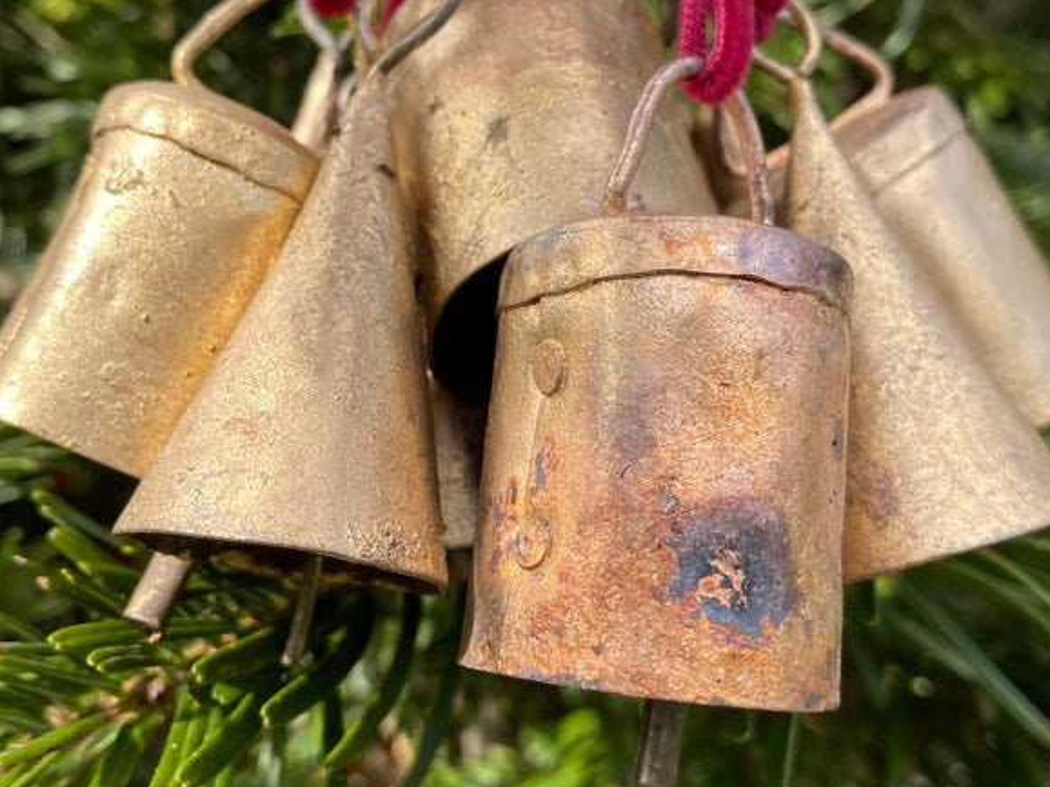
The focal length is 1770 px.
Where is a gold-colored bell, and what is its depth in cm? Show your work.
Pixel: (669, 462)
Edges: (658, 697), (669, 69)
Span in pixels = √((669 - 658)² + (697 - 69)²) = 628 px
Real span ≈ 6.4 cm
Depth = focal length × real span / span in pixels = 1770 × 6.4 / 628 = 18.0 cm
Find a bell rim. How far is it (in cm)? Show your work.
Pixel: (645, 686)
Edges: (456, 657), (838, 707)
Span in pixels = √((838 - 456)² + (707 - 657)²) = 385 px
Real span ≈ 3.9 cm
Depth = focal length × real span / span in pixels = 1770 × 3.9 / 385 = 17.9 cm
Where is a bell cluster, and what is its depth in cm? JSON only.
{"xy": [547, 340], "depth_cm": 18.8}
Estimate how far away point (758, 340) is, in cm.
18.2
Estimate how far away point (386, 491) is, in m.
0.190
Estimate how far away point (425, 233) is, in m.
0.213
